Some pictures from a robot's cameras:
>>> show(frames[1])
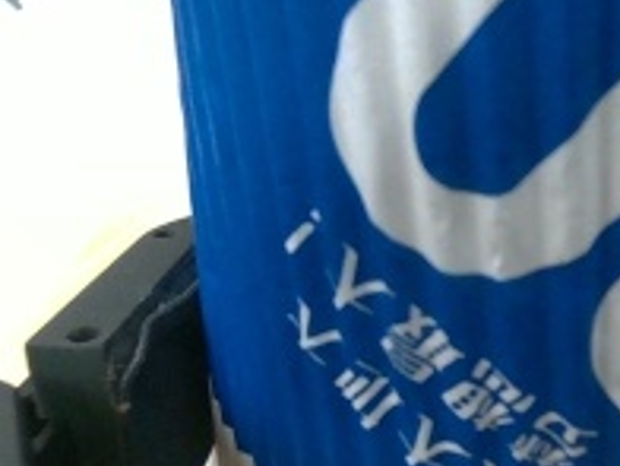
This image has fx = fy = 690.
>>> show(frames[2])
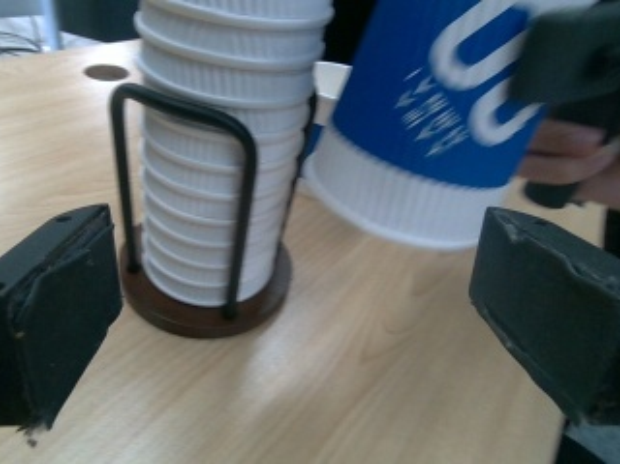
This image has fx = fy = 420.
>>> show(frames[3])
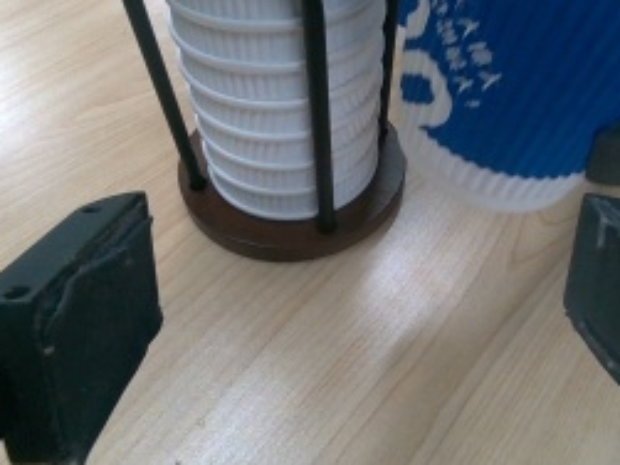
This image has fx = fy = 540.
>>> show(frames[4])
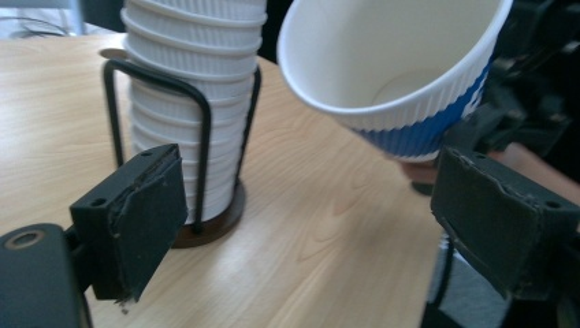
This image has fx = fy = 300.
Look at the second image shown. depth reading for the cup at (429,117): 5.2 in
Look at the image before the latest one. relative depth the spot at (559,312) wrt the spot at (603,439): 1.2 in
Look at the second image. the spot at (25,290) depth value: 2.5 in
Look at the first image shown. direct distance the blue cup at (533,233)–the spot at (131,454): 1.9 in
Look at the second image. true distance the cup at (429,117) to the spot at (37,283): 4.4 in
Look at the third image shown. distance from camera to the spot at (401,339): 8.2 in
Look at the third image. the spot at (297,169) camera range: 8.1 in
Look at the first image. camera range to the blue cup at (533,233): 2.1 in
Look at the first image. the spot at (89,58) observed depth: 15.6 in
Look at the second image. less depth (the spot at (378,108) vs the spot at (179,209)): the spot at (378,108)
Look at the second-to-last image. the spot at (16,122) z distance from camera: 11.8 in
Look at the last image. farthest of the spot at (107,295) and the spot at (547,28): the spot at (547,28)
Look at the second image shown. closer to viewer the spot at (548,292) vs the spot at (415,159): the spot at (548,292)
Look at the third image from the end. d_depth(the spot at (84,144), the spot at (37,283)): 11.0 in
